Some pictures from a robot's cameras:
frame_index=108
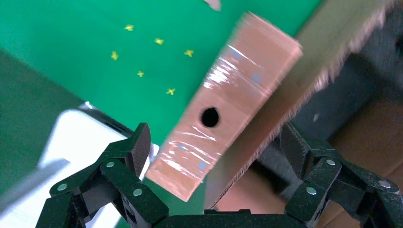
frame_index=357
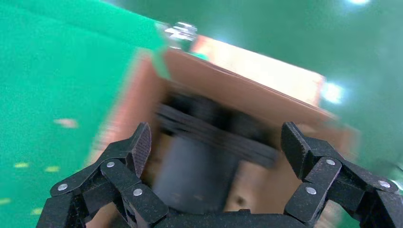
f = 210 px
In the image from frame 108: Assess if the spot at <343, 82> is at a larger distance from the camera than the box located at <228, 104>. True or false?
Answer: true
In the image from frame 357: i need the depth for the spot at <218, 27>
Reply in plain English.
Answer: The depth of the spot at <218, 27> is 18.7 inches.
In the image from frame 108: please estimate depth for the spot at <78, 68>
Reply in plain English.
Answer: The estimated depth of the spot at <78, 68> from the camera is 17.4 inches.
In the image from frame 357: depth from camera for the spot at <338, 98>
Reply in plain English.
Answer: The image puts the spot at <338, 98> at a depth of 18.1 inches.
